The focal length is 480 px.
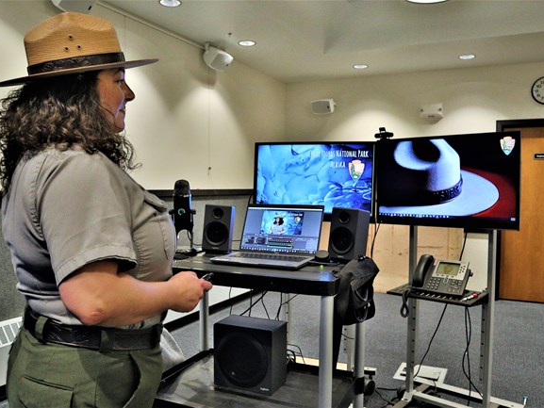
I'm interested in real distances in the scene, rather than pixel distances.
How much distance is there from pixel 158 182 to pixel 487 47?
3133 mm

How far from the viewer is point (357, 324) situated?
2.16 metres

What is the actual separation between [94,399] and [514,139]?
199cm

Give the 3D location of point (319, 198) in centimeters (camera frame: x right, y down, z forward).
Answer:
(29, -4, 299)

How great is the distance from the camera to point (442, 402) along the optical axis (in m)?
2.44

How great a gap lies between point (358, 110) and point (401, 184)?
3.29 m

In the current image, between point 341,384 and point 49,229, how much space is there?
1.62m

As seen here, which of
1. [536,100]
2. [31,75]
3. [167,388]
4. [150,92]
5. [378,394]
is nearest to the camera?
[31,75]

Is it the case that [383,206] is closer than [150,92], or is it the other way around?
[383,206]

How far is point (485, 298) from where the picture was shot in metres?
2.29

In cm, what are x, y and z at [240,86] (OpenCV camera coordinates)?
(-32, -121, 491)

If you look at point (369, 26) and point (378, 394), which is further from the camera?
point (369, 26)

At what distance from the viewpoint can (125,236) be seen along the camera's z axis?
93 centimetres

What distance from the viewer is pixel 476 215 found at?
2.23 m

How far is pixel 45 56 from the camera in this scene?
1.03 metres

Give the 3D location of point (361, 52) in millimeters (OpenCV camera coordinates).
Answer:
(829, -1405, 4424)

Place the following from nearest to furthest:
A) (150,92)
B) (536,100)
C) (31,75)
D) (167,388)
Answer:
1. (31,75)
2. (167,388)
3. (150,92)
4. (536,100)

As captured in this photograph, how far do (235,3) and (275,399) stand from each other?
2.53 meters

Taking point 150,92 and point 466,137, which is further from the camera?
point 150,92

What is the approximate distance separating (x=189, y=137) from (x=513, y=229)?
2807 mm

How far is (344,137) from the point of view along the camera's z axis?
222 inches

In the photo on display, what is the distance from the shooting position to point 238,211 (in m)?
5.02

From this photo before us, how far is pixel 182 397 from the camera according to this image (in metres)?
2.07
